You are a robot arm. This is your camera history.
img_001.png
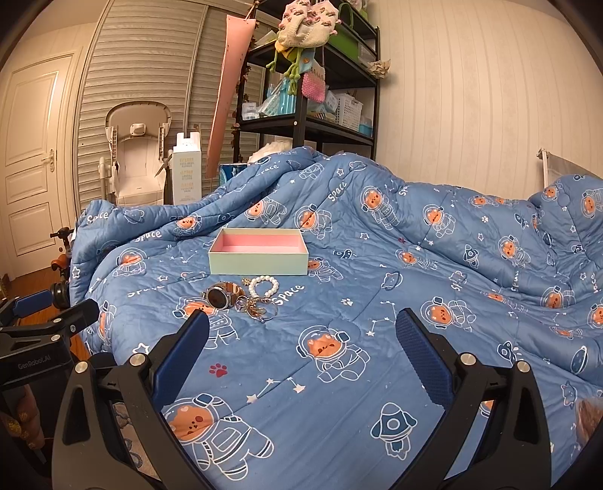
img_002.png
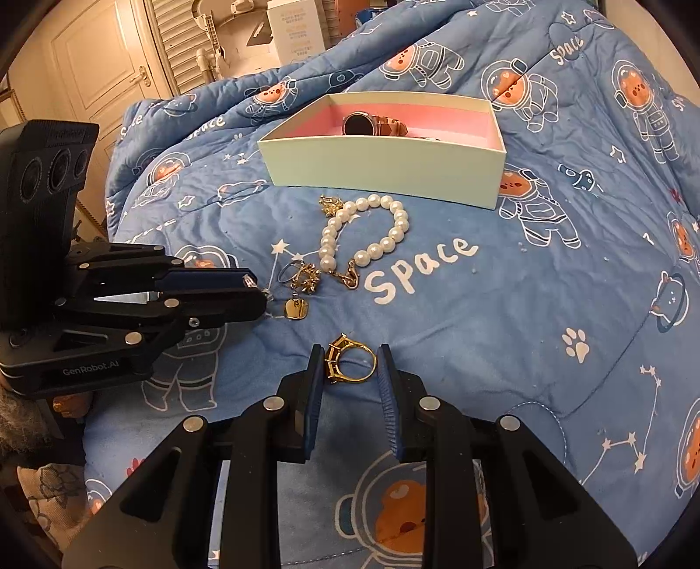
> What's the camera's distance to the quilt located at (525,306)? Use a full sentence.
The distance from the camera to the quilt located at (525,306) is 12.5 cm.
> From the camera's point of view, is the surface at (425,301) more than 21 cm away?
No
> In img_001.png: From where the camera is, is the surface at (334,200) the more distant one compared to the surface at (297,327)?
Yes
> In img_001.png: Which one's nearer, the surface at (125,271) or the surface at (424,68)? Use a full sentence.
Looking at the surface at (125,271) and the surface at (424,68), what sits nearer the lens is the surface at (125,271).
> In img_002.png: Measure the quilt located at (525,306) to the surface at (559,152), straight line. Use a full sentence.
The segment joining the quilt located at (525,306) and the surface at (559,152) has a length of 23.4 cm.
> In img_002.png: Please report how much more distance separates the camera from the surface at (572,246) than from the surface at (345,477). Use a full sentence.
Measured from the camera, the surface at (572,246) sits behind the surface at (345,477) by 5.1 cm.
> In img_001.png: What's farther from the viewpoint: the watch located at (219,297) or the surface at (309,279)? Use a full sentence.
From the camera's viewpoint, the farther of the watch located at (219,297) and the surface at (309,279) is the surface at (309,279).
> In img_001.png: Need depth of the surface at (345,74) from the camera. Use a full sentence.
From the look of it, the surface at (345,74) is 117.0 cm from the camera.
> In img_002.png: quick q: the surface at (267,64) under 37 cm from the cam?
No
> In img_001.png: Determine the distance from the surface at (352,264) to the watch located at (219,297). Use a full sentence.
The distance separating the surface at (352,264) and the watch located at (219,297) is roughly 31.1 cm.
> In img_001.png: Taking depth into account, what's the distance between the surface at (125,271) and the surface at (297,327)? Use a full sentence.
The segment joining the surface at (125,271) and the surface at (297,327) has a length of 36.2 cm.
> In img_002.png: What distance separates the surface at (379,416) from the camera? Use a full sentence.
The distance between the camera and the surface at (379,416) comes out to 10.5 cm.
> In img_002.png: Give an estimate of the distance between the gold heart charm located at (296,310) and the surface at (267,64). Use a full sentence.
The distance of the gold heart charm located at (296,310) from the surface at (267,64) is about 133.9 cm.
